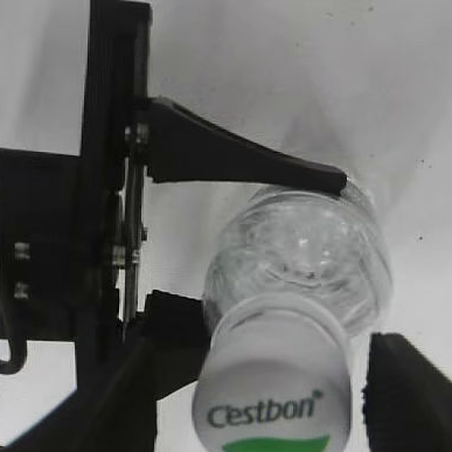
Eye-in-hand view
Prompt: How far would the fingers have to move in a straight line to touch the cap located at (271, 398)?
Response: Approx. 14 millimetres.

